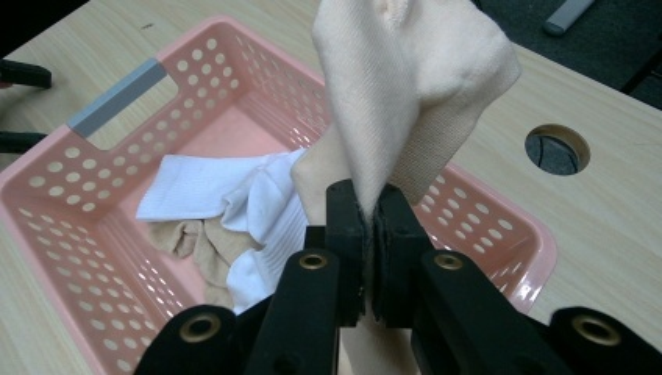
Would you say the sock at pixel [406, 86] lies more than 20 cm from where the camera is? no
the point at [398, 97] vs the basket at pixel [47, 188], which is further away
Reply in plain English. It would be the basket at pixel [47, 188].
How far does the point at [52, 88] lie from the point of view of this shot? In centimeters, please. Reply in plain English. Roughly 38.3 cm.
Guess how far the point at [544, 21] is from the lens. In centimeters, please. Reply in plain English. Somewhere near 112.2 cm.
